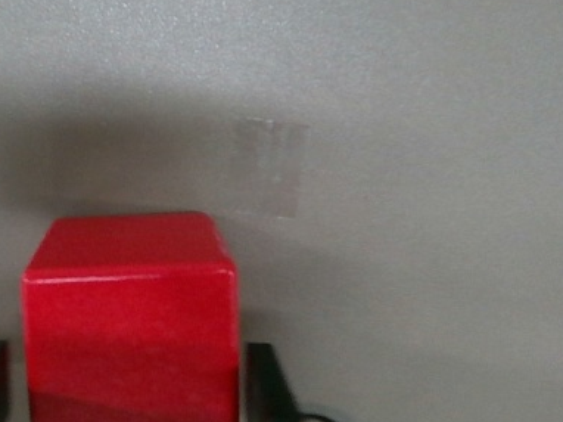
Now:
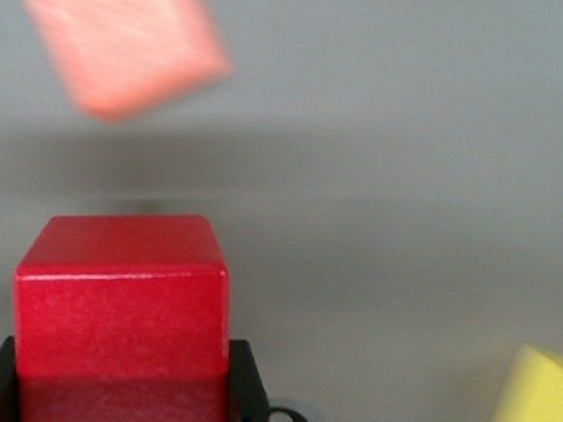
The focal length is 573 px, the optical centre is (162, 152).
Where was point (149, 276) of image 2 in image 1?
moved
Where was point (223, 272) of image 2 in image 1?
moved
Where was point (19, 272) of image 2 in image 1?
moved
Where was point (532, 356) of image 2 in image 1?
out of view
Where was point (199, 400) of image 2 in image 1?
moved
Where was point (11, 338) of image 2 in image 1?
on the gripper
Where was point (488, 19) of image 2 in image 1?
out of view
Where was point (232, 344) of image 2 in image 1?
on the gripper
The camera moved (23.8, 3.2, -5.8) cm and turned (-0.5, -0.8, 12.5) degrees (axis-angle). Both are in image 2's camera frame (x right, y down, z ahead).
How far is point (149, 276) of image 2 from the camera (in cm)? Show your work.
Same point in image 1: it moved, so can't triangulate
Depth by eye ≈ 13.5 cm
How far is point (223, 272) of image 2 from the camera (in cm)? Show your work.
Same point in image 1: it moved, so can't triangulate
Depth by eye ≈ 13.6 cm
